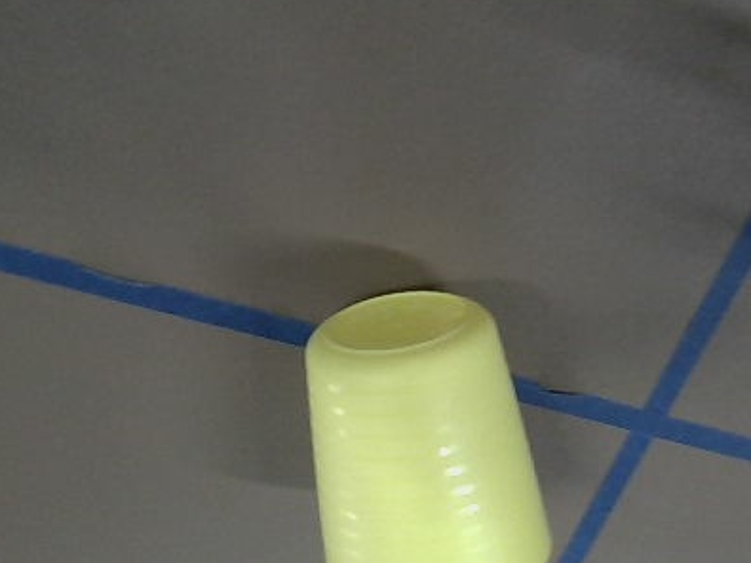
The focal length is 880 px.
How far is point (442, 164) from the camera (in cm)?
26.5
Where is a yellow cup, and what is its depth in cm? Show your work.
Position in the image: (430, 506)
Endpoints: (316, 472), (527, 445)
Span in the image = √((527 − 316)² + (472 − 445)²) = 213 px
Physical span ≈ 6.4 cm
Distance = focal length × physical span / span in the image = 880 × 6.4 / 213 = 26.4 cm
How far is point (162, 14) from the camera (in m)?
0.24
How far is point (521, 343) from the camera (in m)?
0.30
